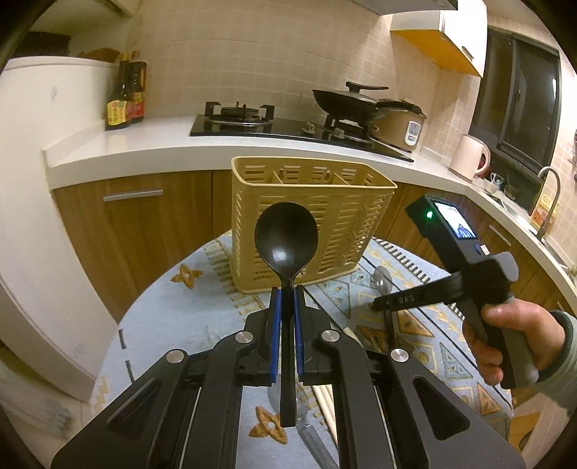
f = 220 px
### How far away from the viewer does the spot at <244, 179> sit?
24.0 cm

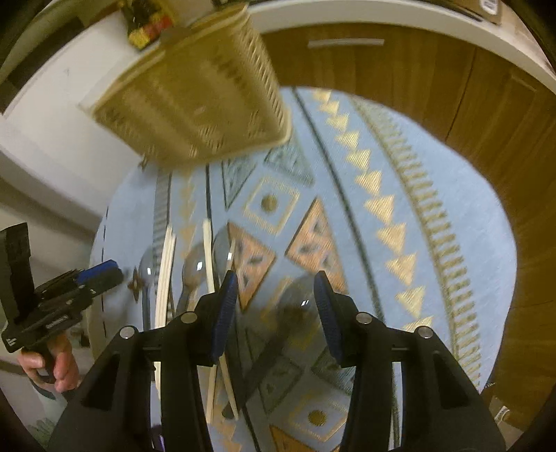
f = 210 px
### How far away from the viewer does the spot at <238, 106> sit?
18.1 cm

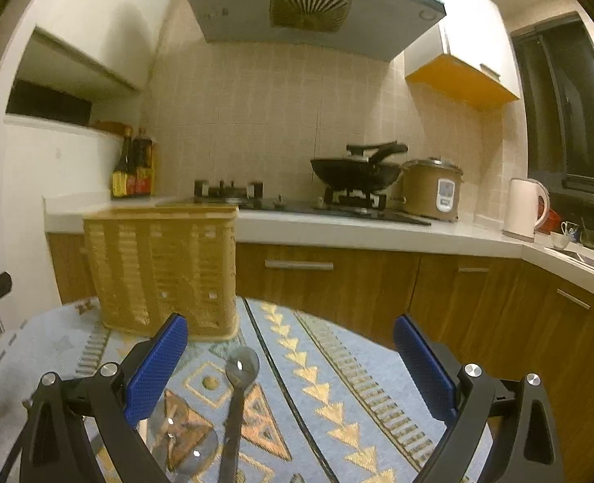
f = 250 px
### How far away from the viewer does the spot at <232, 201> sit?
70.2 cm

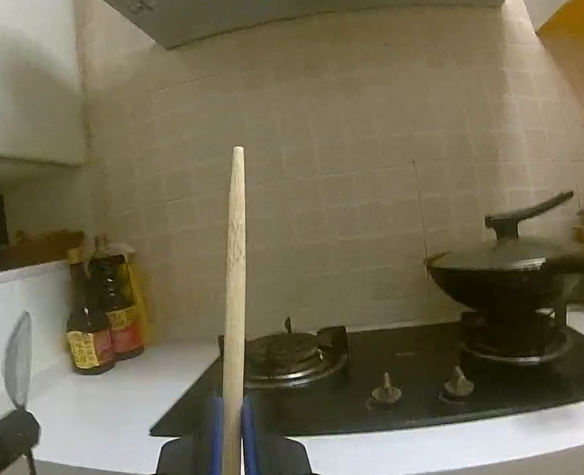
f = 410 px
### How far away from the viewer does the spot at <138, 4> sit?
72.5 cm

